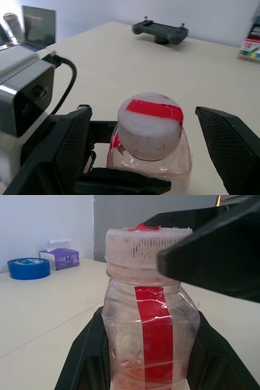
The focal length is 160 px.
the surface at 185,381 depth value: 6.9 cm
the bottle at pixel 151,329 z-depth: 5.8 cm
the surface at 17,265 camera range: 47.9 cm
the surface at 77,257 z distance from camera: 66.4 cm
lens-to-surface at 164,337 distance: 6.0 cm
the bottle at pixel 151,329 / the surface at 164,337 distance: 0.6 cm
